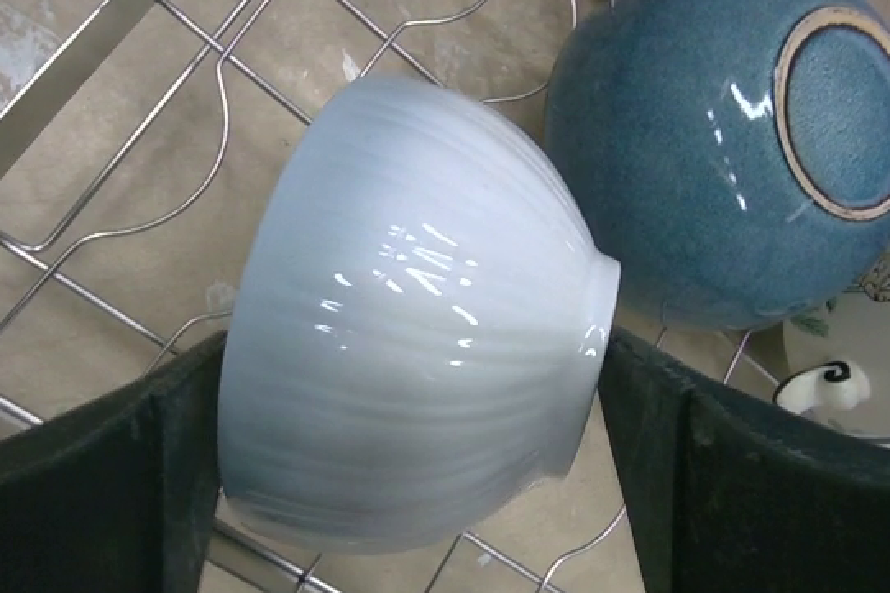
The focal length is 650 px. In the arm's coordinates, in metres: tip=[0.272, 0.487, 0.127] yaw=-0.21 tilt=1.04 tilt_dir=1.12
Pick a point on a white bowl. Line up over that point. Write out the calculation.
White bowl: pixel (419, 326)
Going straight down, the gripper lands at: (413, 336)
Error right in the image ≈ -0.013 m
Error up in the image ≈ 0.002 m
Image right, in the arm's axes = (cos(yaw), sin(yaw)) = (cos(-0.21), sin(-0.21)) = (0.978, -0.208)
Image up, in the arm's axes = (-sin(yaw), cos(yaw)) = (0.208, 0.978)
Move = error right × image right + error up × image up = -0.013 × (0.978, -0.208) + 0.002 × (0.208, 0.978) = (-0.012, 0.005) m
Target = tip + move = (0.272, 0.487) + (-0.012, 0.005) = (0.260, 0.492) m
Distance to move = √((-0.012)² + 0.005²) = 0.013 m
Lined up to begin with (within 0.02 m)? 0.013 < 0.02, so yes
